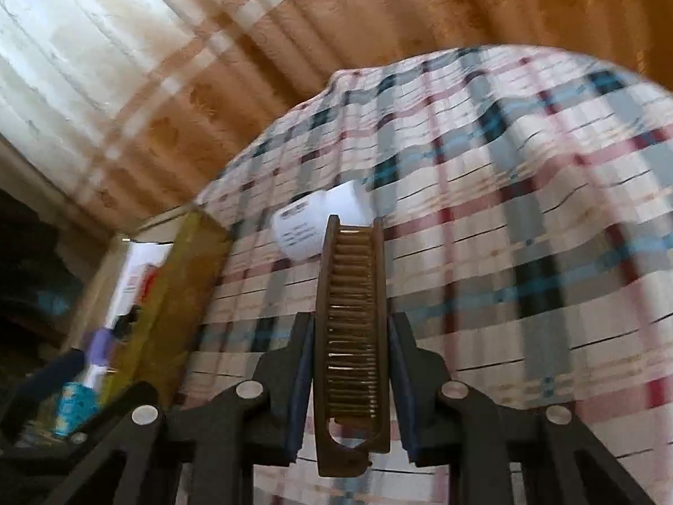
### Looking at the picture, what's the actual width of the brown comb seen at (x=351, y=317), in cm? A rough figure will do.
2 cm

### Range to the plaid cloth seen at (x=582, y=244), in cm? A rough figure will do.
12 cm

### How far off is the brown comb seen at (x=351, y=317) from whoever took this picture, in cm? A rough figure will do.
11 cm

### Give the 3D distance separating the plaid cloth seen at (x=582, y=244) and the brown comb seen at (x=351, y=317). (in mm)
98 mm

